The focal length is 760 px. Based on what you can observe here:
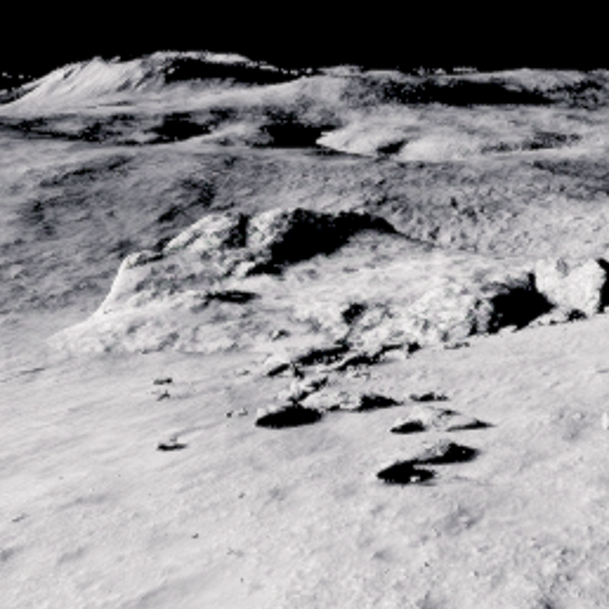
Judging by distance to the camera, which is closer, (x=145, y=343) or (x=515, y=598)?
(x=515, y=598)

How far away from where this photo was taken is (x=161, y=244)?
62.6m

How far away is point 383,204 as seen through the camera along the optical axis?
7633 centimetres

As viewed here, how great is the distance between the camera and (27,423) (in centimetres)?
1880

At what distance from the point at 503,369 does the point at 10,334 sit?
24.6 meters

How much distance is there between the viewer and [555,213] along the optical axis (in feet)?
226

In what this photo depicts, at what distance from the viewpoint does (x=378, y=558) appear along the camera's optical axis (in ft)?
31.2

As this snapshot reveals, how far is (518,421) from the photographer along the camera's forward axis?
48.4 ft

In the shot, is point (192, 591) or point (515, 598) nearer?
point (515, 598)

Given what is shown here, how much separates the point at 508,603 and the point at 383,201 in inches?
2777

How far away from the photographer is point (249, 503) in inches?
461

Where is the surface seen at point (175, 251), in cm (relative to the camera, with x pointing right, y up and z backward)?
(-841, 340, -4711)

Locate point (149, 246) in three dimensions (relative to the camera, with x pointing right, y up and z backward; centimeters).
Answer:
(-1324, 487, -6174)

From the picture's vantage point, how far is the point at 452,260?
129 feet

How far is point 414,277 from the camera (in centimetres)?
3721

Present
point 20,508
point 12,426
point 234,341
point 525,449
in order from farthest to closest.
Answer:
point 234,341
point 12,426
point 525,449
point 20,508

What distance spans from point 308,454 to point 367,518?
10.8 ft

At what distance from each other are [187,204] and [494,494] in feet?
224

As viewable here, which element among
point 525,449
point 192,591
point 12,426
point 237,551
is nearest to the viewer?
point 192,591

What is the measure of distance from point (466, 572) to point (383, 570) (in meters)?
0.90

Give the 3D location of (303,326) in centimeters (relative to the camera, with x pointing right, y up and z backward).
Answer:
(-30, -86, -3116)

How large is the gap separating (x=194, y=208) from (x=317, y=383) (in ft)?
187
